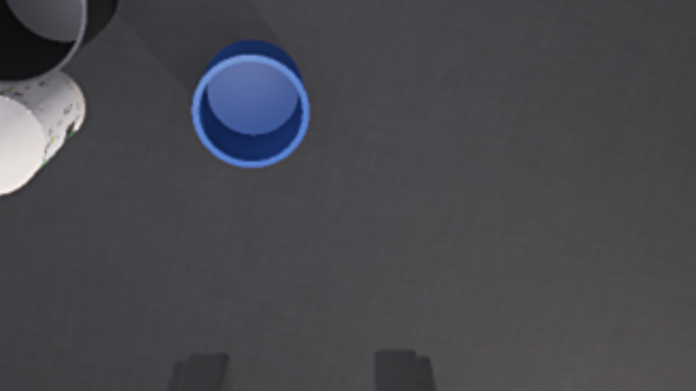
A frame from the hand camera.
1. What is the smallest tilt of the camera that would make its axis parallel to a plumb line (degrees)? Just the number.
23
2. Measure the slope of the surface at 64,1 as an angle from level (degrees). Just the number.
0
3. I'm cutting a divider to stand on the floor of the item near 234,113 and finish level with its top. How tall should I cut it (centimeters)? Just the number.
6.4
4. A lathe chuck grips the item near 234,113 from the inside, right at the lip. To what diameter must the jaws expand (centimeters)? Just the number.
7.0
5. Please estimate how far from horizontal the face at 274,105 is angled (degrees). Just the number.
0
